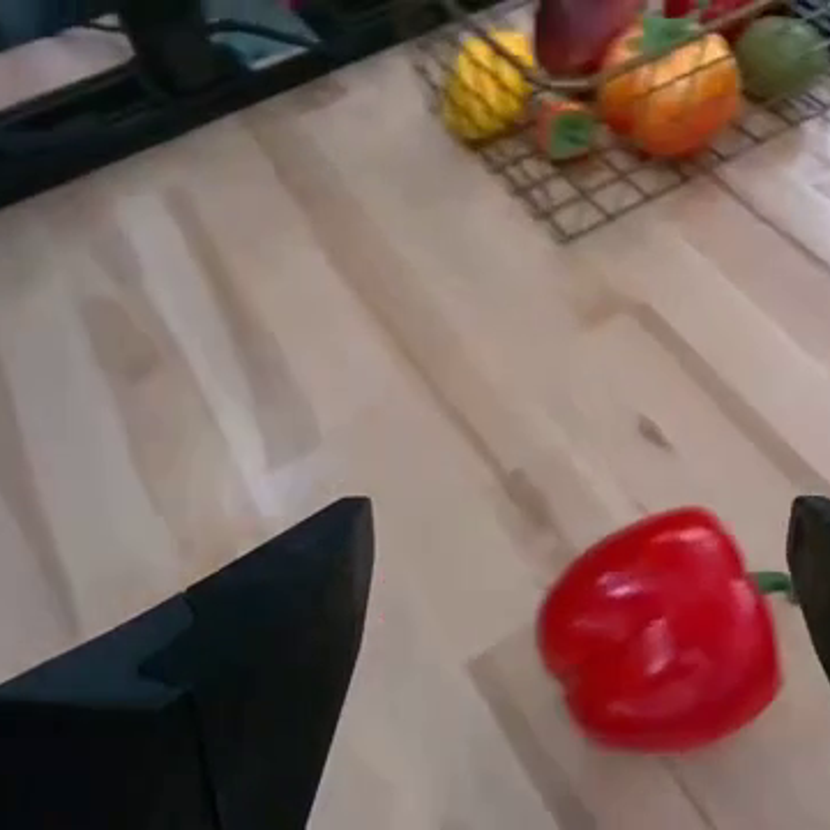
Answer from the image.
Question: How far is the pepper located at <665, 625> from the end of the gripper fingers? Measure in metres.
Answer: 0.14 m.

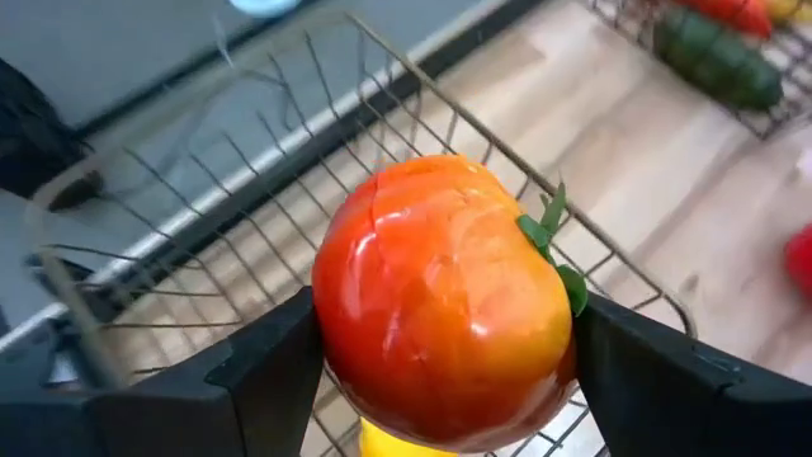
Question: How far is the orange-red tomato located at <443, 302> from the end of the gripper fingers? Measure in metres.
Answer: 0.03 m.

